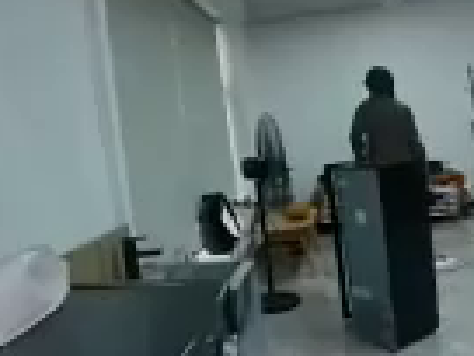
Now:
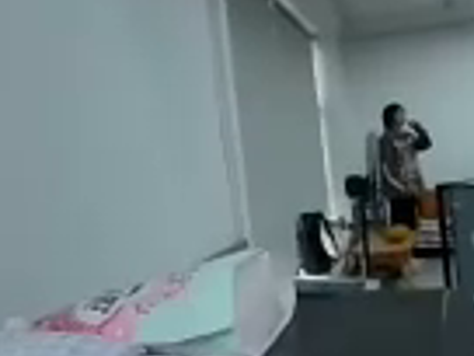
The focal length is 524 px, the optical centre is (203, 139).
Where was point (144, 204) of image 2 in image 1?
[8, 198]
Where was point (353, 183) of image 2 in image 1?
[249, 164]
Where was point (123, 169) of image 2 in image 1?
out of view
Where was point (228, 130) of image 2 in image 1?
[106, 121]
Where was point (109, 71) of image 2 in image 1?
out of view
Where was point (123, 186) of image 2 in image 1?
out of view
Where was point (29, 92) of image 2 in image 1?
out of view
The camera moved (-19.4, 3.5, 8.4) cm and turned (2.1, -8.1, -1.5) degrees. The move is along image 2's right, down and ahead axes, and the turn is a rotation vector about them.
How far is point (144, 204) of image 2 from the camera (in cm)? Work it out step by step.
Same point in image 1: (8, 198)
Lens distortion: too large to triangulate
Estimated depth ≈ 143.6 cm
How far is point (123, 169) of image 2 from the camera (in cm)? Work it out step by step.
Same point in image 1: out of view, so can't triangulate
Estimated depth ≈ 135.9 cm
